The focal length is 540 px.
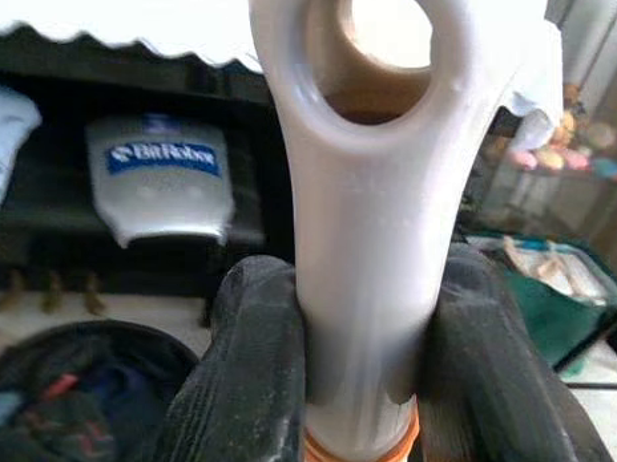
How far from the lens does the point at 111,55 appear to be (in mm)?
610

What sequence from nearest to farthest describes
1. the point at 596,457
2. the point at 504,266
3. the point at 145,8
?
1. the point at 596,457
2. the point at 145,8
3. the point at 504,266

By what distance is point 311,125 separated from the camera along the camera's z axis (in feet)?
0.206

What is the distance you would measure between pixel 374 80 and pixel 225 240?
0.628 meters

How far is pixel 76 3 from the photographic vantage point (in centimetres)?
57.3

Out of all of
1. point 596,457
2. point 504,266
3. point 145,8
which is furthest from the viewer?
point 504,266

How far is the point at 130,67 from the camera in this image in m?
0.621

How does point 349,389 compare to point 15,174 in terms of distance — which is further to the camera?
point 15,174

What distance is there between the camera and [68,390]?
656mm

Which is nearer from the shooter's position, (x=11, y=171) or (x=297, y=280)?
(x=297, y=280)

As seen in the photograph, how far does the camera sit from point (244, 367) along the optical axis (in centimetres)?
6.8

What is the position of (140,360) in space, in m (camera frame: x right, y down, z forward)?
(-0.228, 0.176, 0.736)

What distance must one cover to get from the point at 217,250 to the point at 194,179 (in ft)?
0.313

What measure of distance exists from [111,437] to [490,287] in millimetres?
642

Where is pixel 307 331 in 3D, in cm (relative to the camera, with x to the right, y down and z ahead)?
(0.0, 1.6, 8.4)

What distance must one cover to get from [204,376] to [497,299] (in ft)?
0.144

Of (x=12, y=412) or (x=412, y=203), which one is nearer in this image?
(x=412, y=203)

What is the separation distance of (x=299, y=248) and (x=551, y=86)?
0.722 meters

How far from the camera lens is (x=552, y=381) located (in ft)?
0.209

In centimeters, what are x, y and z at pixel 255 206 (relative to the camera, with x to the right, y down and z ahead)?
(-7.1, -3.4, 74.9)

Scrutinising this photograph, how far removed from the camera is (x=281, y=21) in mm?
61

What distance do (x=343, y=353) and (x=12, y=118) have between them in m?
0.721

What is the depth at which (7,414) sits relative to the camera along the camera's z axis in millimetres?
627
